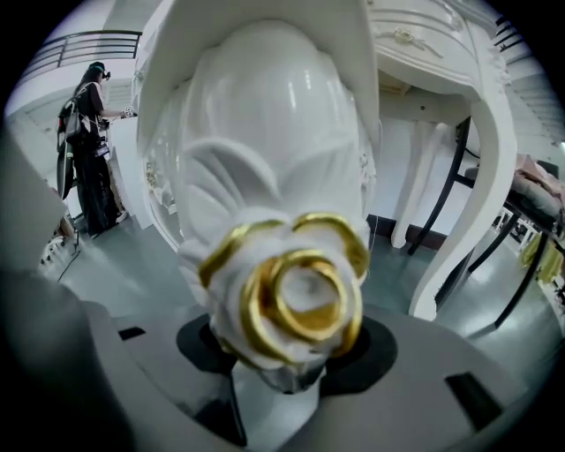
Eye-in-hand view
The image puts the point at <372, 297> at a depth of 370 mm.
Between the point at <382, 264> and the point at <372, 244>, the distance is 116 mm.
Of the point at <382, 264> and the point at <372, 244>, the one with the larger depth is the point at <372, 244>.
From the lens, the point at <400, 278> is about 413 mm away.
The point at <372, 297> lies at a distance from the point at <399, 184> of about 500 mm.
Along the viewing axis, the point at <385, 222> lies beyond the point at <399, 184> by 100 mm.
